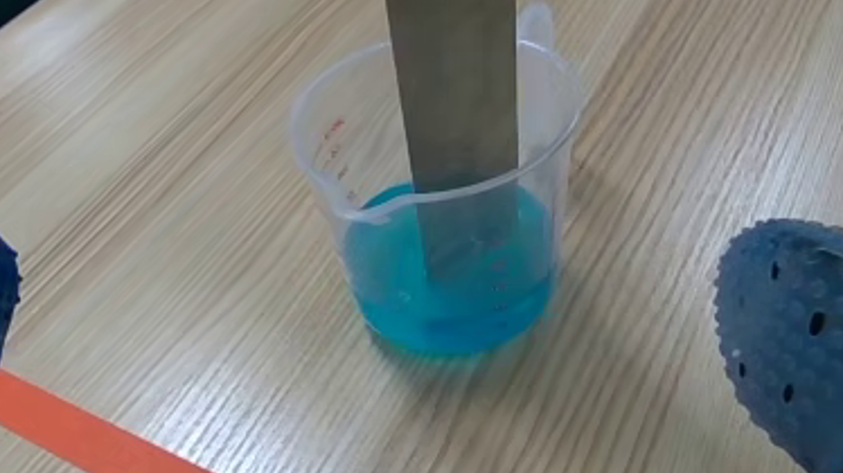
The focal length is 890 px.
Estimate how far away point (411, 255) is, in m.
0.279
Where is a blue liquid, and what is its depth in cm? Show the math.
Pixel: (494, 293)
Endpoints: (355, 296), (550, 258)
Size in pixels = sqrt((550 - 355)^2 + (296 - 258)^2) = 199 px
Physical size ≈ 6.7 cm
Distance = focal length * physical size / size in pixels = 890 * 6.7 / 199 = 30.0 cm
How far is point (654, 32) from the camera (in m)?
0.437
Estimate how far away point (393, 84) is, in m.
0.322
